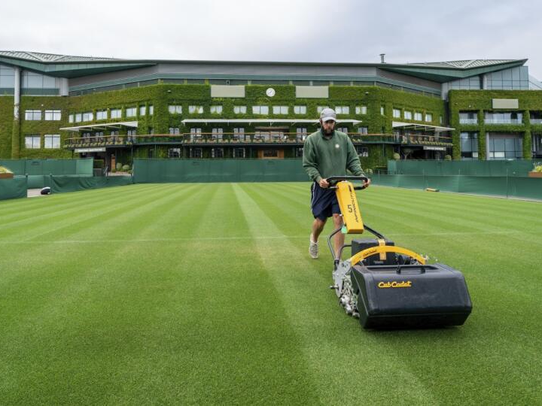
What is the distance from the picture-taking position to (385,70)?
6319cm

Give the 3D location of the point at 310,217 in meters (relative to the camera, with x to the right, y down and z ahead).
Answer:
(1.15, 0.43, 11.30)

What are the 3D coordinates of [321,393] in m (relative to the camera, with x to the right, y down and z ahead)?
(0.30, 1.15, 2.32)

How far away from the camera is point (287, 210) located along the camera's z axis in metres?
13.1

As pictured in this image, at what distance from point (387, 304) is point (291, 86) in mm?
58708

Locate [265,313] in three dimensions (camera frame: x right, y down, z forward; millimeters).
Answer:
(-57, 1061, 3680)

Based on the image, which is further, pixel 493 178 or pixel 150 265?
pixel 493 178

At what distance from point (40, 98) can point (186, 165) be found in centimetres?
3445

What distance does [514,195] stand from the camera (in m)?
18.4

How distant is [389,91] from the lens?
199 ft

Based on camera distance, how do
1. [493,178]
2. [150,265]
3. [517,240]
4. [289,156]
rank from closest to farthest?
[150,265]
[517,240]
[493,178]
[289,156]

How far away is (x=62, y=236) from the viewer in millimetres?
8094

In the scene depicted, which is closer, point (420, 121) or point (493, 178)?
point (493, 178)

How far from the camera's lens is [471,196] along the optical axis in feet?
66.1

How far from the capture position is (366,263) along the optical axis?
382cm

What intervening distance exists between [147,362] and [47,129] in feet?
224

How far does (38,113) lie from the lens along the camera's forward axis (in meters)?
60.0

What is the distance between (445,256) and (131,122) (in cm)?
5730

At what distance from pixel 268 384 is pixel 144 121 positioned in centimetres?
5858

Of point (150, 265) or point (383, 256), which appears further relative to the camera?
point (150, 265)

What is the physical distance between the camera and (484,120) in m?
65.7

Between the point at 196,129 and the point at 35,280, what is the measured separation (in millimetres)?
53858

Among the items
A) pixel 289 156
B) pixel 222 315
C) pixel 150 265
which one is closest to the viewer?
pixel 222 315
